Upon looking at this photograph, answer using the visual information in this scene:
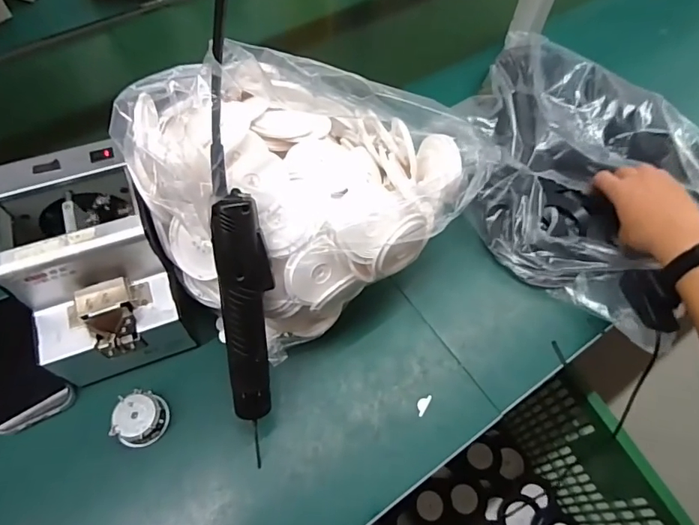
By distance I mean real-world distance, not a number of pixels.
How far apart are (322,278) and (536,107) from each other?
15.80 inches

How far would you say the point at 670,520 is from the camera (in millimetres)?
745

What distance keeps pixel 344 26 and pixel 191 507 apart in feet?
3.306

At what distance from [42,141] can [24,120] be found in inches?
1.55

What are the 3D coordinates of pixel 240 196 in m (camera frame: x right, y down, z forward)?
(-0.089, -0.054, 0.383)

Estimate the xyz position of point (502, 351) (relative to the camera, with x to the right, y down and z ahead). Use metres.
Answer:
(0.171, 0.099, 0.522)

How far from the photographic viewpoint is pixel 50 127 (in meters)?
0.798

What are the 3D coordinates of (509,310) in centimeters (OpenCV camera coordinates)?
(18.5, 5.6, 54.3)

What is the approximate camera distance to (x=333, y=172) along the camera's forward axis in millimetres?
438

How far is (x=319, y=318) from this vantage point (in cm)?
49.4

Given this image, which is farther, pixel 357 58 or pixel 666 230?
pixel 357 58

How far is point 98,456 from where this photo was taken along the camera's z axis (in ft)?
1.502

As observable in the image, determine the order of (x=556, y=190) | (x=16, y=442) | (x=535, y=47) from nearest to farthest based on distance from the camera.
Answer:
(x=16, y=442)
(x=556, y=190)
(x=535, y=47)

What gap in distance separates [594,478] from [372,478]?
2.199 feet

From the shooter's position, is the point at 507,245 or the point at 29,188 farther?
the point at 507,245

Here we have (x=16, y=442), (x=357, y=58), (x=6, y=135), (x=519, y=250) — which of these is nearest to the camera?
(x=16, y=442)

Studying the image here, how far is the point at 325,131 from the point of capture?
489 mm

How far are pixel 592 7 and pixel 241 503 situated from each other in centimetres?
98.8

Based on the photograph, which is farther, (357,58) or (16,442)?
(357,58)

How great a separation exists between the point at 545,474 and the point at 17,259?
1092 millimetres

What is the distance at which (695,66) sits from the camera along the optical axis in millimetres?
830

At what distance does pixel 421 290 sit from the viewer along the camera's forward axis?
54.7 centimetres

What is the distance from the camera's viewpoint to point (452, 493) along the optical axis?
1047 millimetres
